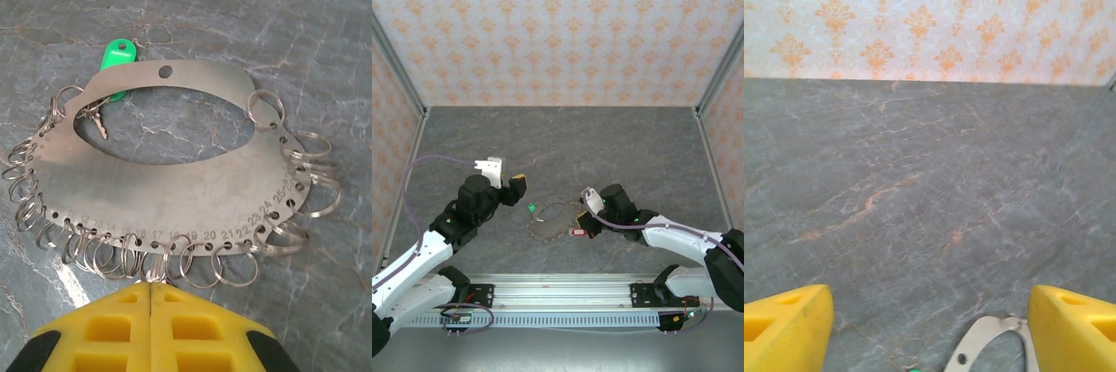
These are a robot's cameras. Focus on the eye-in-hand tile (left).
For a straight-on approach to the green tag at (115, 56), shift the end effector 0.026 m left and 0.060 m up.
Relative to the end effector, the small key at (94, 120) falls on the left.
The end-effector-frame vertical offset from the gripper line to the small key at (94, 120) comes out to 0.021 m up.
The forward distance from the fingertips along the approach axis to the small key at (94, 120) is 0.136 m.
To be level with the green tag at (115, 56), the gripper must still advance 0.162 m.
